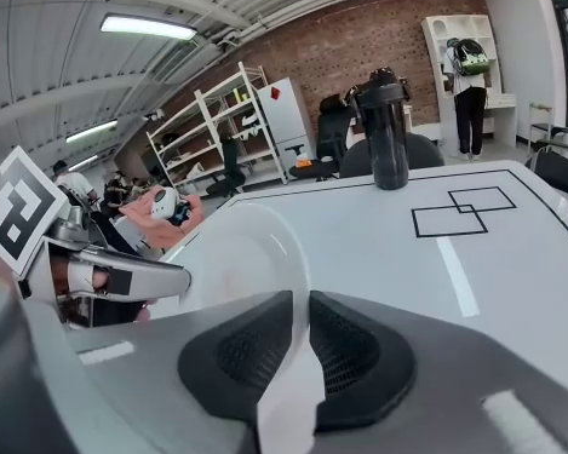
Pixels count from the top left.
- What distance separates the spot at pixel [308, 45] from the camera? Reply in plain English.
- Maybe 195.8 centimeters.
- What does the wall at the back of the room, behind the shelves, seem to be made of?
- It seems to be made of reddish-brown brick.
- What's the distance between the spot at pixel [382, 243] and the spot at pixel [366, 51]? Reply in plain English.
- My estimate is 312.1 centimeters.
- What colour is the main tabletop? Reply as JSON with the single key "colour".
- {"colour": "white"}
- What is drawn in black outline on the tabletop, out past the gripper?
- Two rectangles that overlap at a corner are outlined in black.
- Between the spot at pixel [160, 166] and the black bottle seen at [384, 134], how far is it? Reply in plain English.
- Somewhere around 556.6 centimeters.
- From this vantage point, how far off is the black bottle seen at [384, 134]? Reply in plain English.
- That's 24.6 centimeters.
